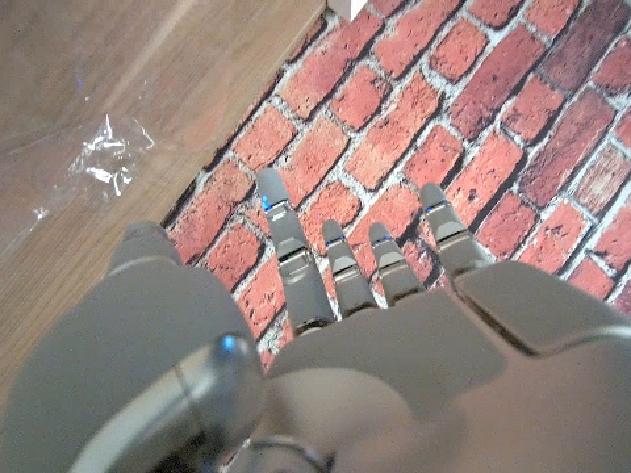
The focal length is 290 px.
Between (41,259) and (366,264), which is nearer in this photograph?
(41,259)

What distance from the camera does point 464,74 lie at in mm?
432

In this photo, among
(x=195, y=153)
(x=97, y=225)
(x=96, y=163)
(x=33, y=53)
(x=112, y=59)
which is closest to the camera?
(x=33, y=53)

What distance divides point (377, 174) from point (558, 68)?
307 mm

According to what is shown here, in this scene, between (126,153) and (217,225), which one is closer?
(126,153)

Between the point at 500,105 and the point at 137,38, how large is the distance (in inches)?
17.84

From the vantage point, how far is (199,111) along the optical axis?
36.0 centimetres

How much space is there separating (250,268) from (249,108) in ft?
0.71

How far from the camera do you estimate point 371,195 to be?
0.42 m

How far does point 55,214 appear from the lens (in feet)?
0.96

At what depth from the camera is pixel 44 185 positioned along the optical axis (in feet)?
0.87

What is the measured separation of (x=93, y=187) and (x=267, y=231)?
199mm

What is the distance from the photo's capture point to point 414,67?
438mm

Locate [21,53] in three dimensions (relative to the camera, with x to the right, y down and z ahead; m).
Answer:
(-0.188, -0.108, 0.200)

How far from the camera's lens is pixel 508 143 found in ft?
1.37

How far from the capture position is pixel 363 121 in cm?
43.5

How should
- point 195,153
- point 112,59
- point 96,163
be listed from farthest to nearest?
1. point 195,153
2. point 96,163
3. point 112,59

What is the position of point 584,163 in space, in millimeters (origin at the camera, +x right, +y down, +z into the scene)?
(393, -98, 411)

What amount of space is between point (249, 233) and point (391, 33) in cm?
34.8

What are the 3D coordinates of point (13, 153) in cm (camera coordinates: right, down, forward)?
(-22.5, -5.7, 23.2)

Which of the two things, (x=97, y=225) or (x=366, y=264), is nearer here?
(x=97, y=225)

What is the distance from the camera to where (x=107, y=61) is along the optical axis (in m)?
0.24

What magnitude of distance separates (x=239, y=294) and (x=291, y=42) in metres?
0.34
